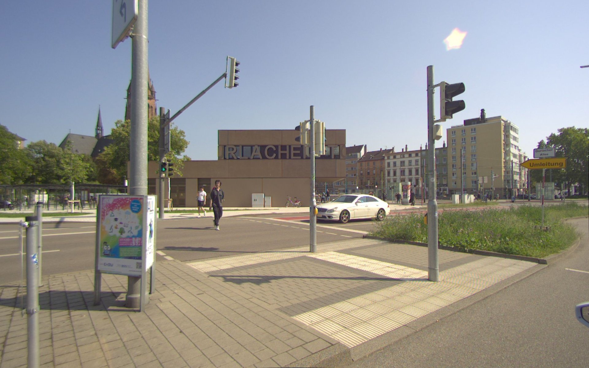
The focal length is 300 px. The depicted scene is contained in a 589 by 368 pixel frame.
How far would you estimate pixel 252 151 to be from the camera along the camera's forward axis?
1196 inches

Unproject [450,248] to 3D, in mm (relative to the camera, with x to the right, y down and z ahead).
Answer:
(3957, 1533, 7773)

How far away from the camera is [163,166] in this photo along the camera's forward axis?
17.2 metres

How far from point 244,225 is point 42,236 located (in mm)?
6202

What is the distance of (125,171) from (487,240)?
27.0ft

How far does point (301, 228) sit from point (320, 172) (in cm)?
1915

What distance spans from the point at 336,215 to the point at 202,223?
6101 mm

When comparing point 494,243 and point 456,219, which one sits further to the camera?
point 456,219

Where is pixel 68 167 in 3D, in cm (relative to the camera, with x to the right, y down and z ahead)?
(-1790, -139, 2366)

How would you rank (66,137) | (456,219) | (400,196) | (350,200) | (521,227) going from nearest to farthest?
(521,227) → (456,219) → (350,200) → (66,137) → (400,196)

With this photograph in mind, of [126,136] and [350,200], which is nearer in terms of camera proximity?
[126,136]

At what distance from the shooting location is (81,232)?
32.3 feet

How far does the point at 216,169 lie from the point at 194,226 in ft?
62.5

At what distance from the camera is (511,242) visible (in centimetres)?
759

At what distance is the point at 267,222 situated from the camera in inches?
540

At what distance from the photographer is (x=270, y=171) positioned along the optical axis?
3032 cm

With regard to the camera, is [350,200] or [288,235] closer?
[288,235]

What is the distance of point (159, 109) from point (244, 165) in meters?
13.3

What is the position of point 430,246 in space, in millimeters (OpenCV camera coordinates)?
(3362, 1459, 7586)

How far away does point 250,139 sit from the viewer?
99.8 ft

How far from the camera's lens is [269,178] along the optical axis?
30.3 metres

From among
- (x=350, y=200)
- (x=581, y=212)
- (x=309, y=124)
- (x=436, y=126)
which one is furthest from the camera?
(x=581, y=212)

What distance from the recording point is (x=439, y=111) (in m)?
4.84
